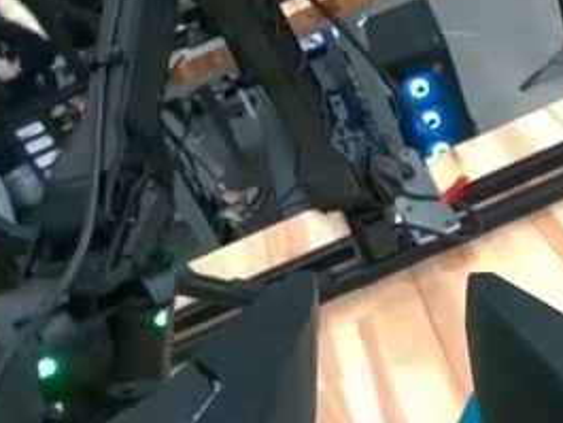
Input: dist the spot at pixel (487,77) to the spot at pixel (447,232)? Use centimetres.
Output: About 230.0 cm
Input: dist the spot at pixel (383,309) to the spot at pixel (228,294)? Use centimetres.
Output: About 16.5 cm
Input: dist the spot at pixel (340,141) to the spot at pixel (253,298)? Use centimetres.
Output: About 20.1 cm
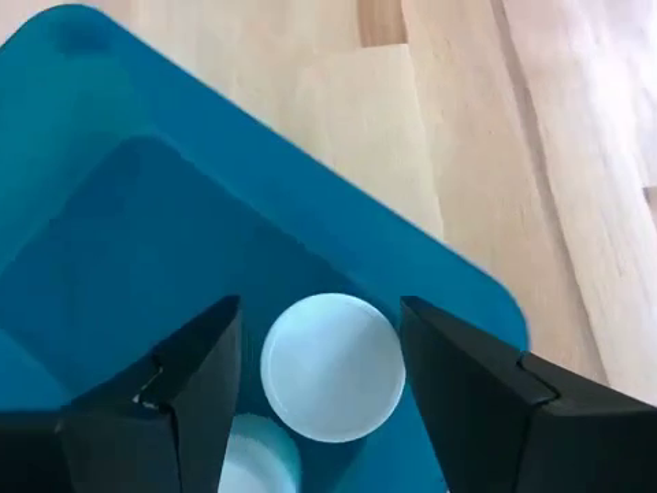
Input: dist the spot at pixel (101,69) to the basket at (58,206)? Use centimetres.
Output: About 6.6 cm
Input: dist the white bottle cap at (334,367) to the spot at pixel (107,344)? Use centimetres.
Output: About 12.9 cm
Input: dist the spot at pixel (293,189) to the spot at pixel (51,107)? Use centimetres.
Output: About 10.0 cm
